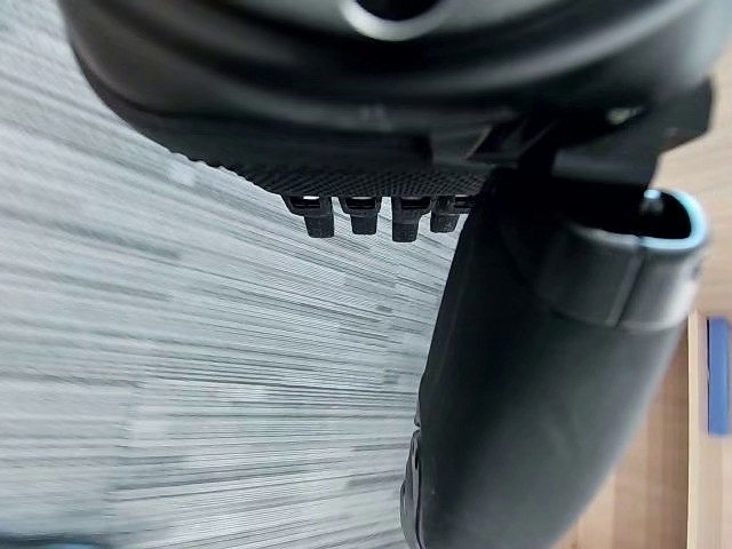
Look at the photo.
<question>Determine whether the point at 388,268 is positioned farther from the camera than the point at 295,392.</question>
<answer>yes</answer>
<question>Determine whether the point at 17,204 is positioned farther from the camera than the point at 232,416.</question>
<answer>no</answer>
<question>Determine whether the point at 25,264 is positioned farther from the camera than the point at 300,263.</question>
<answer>no</answer>
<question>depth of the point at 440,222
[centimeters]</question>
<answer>around 13.1 cm</answer>
